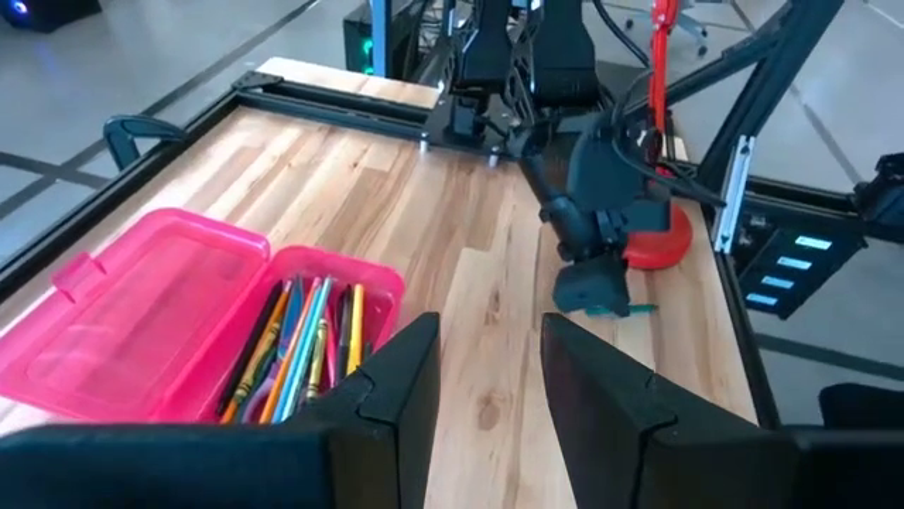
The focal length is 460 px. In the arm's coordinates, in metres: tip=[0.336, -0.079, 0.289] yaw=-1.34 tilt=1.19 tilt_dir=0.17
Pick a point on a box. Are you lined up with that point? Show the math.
Box: at (170, 318)
Going straight down, the gripper lands: below the image
Error right in the image: about -0.255 m
Error up in the image: about 0.222 m
Image right, in the arm's axes = (cos(yaw), sin(yaw)) = (cos(-1.34), sin(-1.34)) = (0.229, -0.973)
Image up, in the arm's axes = (-sin(yaw), cos(yaw)) = (0.973, 0.229)
Move = error right * image right + error up * image up = -0.255 * (0.229, -0.973) + 0.222 * (0.973, 0.229) = (0.158, 0.299) m
Goal = tip + move = (0.336, -0.079) + (0.158, 0.299) = (0.494, 0.220) m
Length of the move = sqrt(0.158^2 + 0.299^2) = 0.338 m
Lined up (within 0.02 m)? 0.338 >= 0.02, so no
